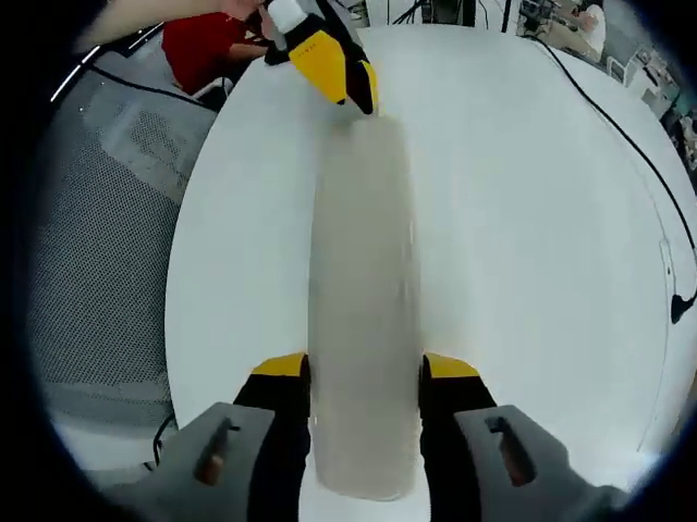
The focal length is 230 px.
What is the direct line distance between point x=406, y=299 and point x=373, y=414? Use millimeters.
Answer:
Close to 57 mm.
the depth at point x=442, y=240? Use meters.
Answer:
0.139 m from the camera.
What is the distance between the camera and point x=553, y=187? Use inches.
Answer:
Around 5.2 in.
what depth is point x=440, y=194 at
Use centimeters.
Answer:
Somewhere near 14.8 cm.
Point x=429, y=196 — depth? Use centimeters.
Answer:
It's roughly 14.9 cm from the lens.
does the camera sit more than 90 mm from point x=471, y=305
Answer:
yes
